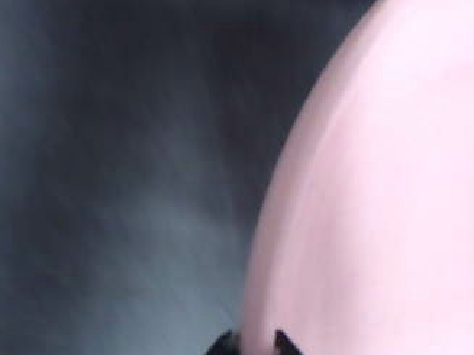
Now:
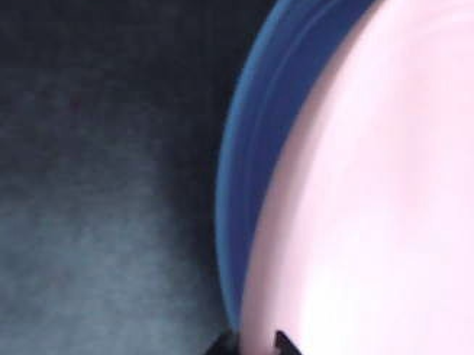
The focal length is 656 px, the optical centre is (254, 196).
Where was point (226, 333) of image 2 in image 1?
on the gripper
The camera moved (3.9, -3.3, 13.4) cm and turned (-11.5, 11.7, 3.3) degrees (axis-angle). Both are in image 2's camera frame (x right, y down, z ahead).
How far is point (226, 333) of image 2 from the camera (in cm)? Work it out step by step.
In image 1: it moves with the camera, so can't triangulate
Depth by eye: about 12.0 cm
